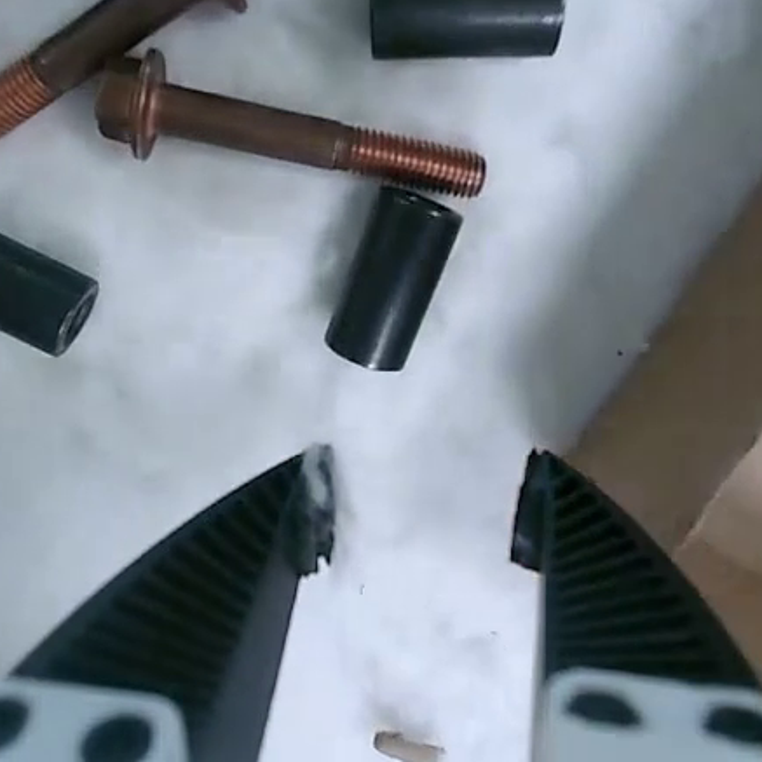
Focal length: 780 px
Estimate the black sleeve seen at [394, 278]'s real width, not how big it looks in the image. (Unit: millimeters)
about 17 mm
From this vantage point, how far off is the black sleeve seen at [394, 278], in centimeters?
about 15.2 cm
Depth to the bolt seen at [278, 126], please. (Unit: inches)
about 5.9 in
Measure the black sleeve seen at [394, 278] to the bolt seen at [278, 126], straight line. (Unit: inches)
about 1.4 in
